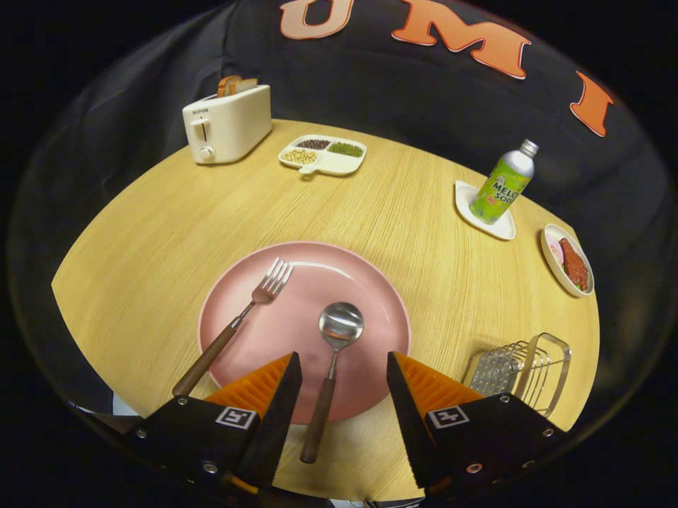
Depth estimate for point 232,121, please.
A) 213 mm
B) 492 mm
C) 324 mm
C
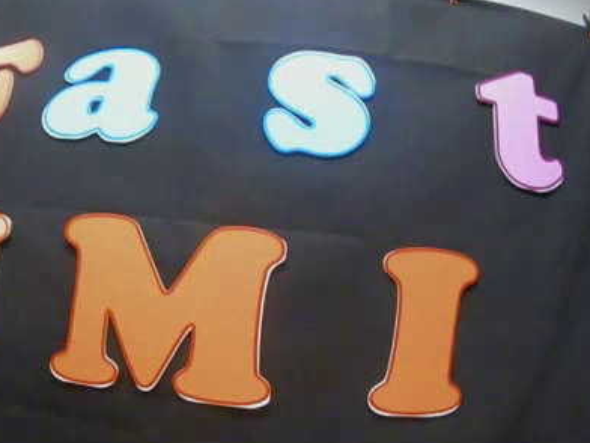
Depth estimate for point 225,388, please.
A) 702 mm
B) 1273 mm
A
